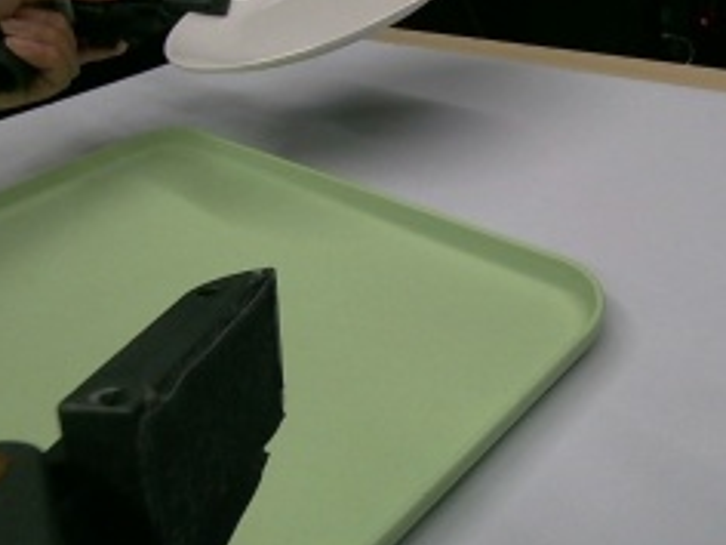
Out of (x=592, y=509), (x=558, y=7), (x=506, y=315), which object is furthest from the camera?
(x=558, y=7)

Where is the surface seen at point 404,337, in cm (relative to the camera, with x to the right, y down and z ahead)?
(1.7, 2.6, 26.9)

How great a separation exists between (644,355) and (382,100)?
32.2 cm

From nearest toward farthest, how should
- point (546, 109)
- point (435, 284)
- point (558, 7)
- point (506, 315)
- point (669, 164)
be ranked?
point (506, 315), point (435, 284), point (669, 164), point (546, 109), point (558, 7)

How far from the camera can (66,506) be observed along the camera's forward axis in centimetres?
6.8

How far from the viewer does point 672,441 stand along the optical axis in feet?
0.666

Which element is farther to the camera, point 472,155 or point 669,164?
point 472,155

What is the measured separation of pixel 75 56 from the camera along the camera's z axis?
1.455 ft

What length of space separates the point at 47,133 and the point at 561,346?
50.0 centimetres

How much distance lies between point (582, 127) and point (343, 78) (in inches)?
9.13

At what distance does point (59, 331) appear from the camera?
0.330 m

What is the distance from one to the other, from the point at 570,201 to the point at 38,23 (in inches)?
12.91

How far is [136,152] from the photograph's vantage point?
1.613 ft

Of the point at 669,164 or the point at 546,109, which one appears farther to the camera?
the point at 546,109

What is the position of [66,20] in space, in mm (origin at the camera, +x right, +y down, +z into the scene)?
(-181, -157, 442)

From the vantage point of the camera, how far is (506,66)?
50.8 cm

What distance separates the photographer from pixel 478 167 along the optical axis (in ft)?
1.257

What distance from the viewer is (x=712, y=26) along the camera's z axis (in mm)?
1474

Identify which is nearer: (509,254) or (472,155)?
(509,254)

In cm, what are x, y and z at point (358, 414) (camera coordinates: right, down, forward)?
(-0.1, 5.0, 24.2)

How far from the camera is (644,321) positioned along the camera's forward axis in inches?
9.83

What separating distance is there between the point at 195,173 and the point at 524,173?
0.210 metres

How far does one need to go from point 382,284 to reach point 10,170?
360mm
